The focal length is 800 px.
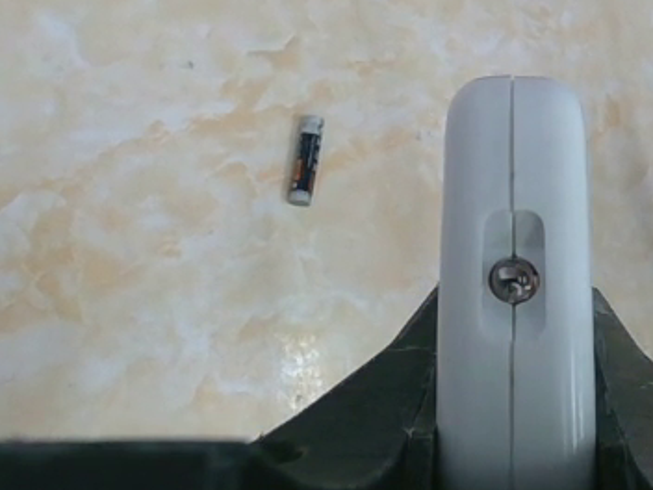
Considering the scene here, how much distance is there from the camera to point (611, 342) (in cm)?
11.2

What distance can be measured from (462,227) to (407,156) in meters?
0.320

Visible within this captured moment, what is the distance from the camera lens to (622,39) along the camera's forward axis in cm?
49.2

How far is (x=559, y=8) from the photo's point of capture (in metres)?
0.473

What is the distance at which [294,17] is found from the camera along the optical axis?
398 millimetres

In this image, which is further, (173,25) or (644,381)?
(173,25)

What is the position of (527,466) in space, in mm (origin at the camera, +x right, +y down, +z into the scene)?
(22, 25, 87)

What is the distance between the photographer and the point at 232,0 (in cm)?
38.6

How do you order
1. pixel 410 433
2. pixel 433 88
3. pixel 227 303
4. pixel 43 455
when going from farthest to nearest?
pixel 433 88 > pixel 227 303 > pixel 410 433 > pixel 43 455

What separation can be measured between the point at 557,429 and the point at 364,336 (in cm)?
29.9

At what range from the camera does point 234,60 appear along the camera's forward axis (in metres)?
0.382

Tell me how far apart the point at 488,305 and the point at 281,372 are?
281mm

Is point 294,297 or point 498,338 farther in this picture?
point 294,297

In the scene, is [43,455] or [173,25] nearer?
[43,455]

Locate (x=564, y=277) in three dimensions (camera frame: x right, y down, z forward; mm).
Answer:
(28, 4, 90)

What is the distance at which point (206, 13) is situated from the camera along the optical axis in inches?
14.97

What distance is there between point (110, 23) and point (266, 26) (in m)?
0.068

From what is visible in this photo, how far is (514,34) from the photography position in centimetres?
45.5

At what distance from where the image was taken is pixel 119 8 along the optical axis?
36.6 centimetres

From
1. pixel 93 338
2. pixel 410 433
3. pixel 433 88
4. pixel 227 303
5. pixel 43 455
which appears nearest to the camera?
pixel 43 455

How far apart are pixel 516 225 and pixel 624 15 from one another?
46.4 cm

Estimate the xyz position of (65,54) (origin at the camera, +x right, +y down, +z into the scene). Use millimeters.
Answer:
(-103, -78, 354)

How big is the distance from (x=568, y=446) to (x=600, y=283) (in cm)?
38.5
